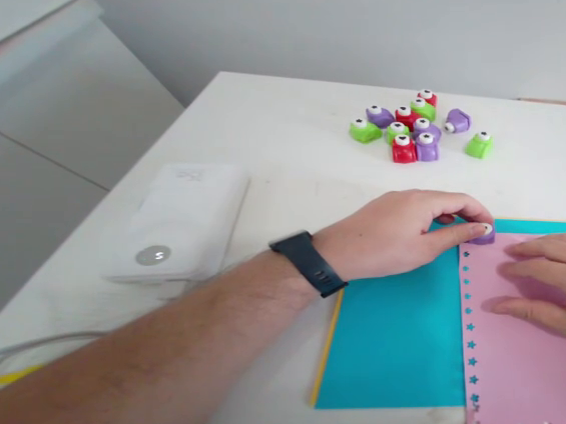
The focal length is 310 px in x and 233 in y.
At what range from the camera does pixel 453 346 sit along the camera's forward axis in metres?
0.21

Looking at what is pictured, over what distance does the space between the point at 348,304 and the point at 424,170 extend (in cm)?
20.2

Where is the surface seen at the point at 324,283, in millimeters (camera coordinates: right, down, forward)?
(21, 59, 216)

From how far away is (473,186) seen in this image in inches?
11.91

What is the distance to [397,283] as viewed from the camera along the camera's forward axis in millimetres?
264

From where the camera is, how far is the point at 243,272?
22.4 cm

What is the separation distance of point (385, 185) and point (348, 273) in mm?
169

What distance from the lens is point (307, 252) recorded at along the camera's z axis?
0.21 meters

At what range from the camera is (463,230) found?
227 mm

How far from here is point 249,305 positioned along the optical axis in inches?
8.20

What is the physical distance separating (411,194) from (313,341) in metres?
0.17

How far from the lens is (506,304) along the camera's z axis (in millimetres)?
195

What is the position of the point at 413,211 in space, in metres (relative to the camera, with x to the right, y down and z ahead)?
(0.079, -0.002, 0.212)

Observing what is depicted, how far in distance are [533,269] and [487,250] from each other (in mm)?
67

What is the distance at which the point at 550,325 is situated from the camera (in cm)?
16.6

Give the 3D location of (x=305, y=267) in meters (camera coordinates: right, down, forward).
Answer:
(0.010, 0.043, 0.208)

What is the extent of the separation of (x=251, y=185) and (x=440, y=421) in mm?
324
